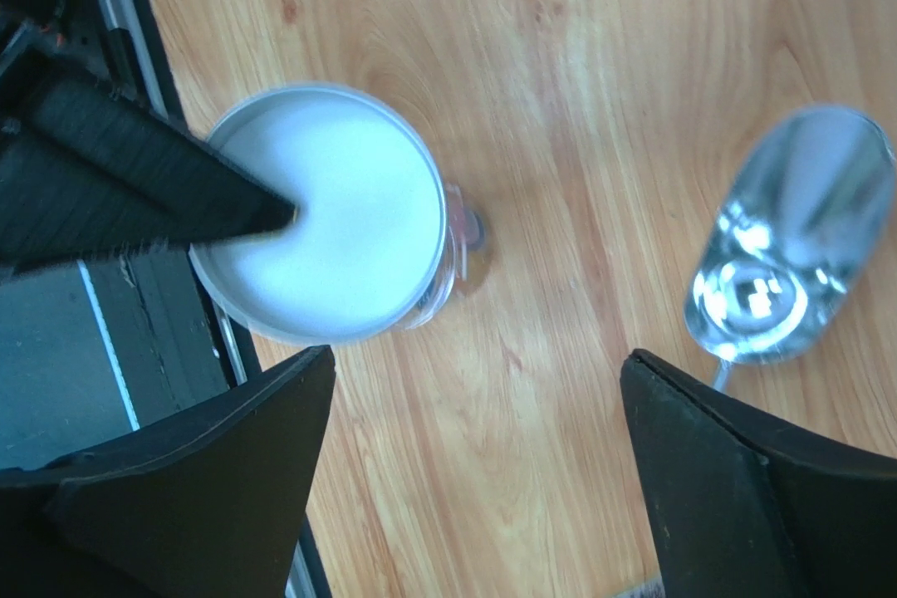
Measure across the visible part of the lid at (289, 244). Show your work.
Actual span ≈ 8.6 cm
Opposite edges: (215, 299), (424, 145)
Span in the image = √((424 − 215)² + (299 − 145)²) = 260 px
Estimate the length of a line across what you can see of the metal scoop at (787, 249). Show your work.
Actual span ≈ 5.9 cm
Opposite edges: (717, 215), (854, 283)
Span in the image = √((854 − 717)² + (283 − 215)²) = 153 px
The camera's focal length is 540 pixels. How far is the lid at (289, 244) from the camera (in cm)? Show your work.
Depth = focal length × actual span / span in the image = 540 × 8.6 / 260 = 17.9 cm
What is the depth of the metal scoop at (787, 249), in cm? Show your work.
Depth = focal length × actual span / span in the image = 540 × 5.9 / 153 = 20.8 cm
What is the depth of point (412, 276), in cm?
18.2
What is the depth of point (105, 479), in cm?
6.1
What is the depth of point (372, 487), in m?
0.39
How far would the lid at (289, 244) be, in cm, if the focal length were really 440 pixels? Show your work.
Depth = focal length × actual span / span in the image = 440 × 8.6 / 260 = 14.6 cm
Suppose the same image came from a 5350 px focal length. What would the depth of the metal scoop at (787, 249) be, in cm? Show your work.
Depth = focal length × actual span / span in the image = 5350 × 5.9 / 153 = 206.3 cm
